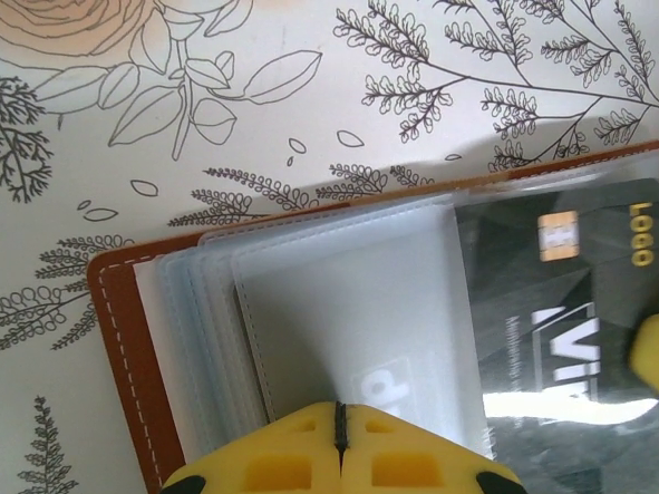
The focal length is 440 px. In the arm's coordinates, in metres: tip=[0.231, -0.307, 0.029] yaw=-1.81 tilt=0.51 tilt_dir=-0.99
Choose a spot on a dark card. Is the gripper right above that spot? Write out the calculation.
Dark card: pixel (567, 267)
Spot straight below the gripper: (316, 400)
Offset right in the image ≈ 0.056 m
Offset up in the image ≈ 0.032 m
Image right, in the arm's axes = (cos(yaw), sin(yaw)) = (cos(-1.81), sin(-1.81)) = (-0.237, -0.972)
Image up, in the arm's axes = (-sin(yaw), cos(yaw)) = (0.972, -0.237)
Move = offset right × image right + offset up × image up = 0.056 × (-0.237, -0.972) + 0.032 × (0.972, -0.237) = (0.018, -0.062) m
Goal = tip + move = (0.231, -0.307) + (0.018, -0.062) = (0.249, -0.369) m
Length of the move = √(0.018² + (-0.062)²) = 0.065 m
Lined up (within 0.02 m)? 0.065 ≥ 0.02, so no
